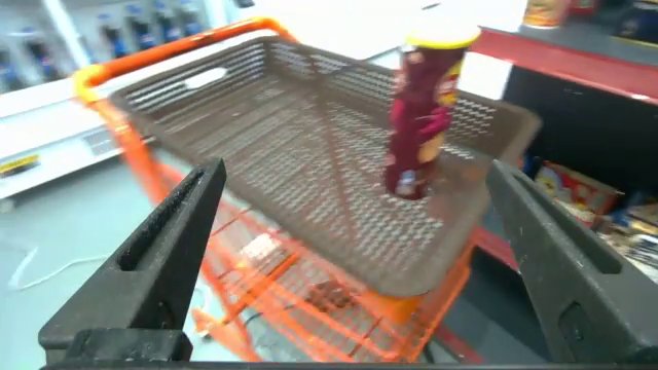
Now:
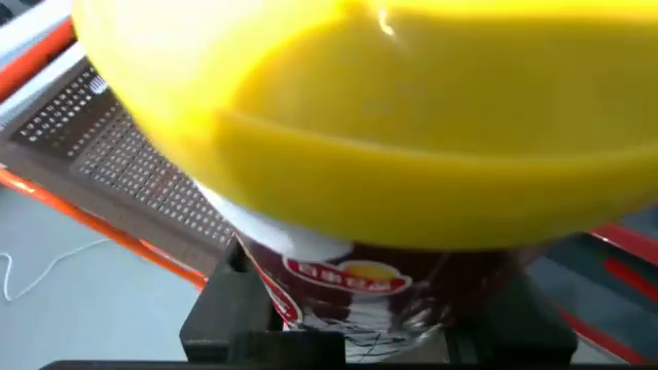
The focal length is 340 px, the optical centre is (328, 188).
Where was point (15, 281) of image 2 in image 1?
[28, 274]
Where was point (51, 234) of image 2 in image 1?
[77, 241]
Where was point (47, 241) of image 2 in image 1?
[71, 245]
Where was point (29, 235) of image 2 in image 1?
[57, 237]
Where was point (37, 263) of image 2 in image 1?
[53, 263]
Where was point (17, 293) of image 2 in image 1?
[23, 287]
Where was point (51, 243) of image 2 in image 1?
[74, 248]
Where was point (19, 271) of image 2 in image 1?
[34, 267]
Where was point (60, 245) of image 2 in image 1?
[80, 251]
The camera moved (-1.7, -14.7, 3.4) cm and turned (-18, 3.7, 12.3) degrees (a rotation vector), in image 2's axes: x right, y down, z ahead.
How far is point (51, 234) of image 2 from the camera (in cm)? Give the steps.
Same point in image 1: (77, 241)
Lens distortion: small
With the camera's turn undone = (77, 241) rotated by (18, -3.7, -12.3) degrees = (55, 190)
Parallax in y = 190 - 234 = -44 px
Pixels from centre = 190 - 188 = 2 px
Depth = (focal length × move down - pixels from centre × move ahead) / parallax = (340 × (-14.7) - 2 × 3.4) / (-44) = (-4998 - 6.8) / (-44) = -5004.8 / (-44) = 113.7 cm
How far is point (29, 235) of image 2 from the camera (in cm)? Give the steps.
Same point in image 1: (57, 237)
Lens distortion: small
With the camera's turn undone = (57, 237) rotated by (18, -3.7, -12.3) degrees = (32, 191)
Parallax in y = 191 - 235 = -44 px
Pixels from centre = 191 - 188 = 3 px
Depth = (focal length × move down - pixels from centre × move ahead) / parallax = (340 × (-14.7) - 3 × 3.4) / (-44) = (-4998 - 10.2) / (-44) = -5008.2 / (-44) = 113.8 cm
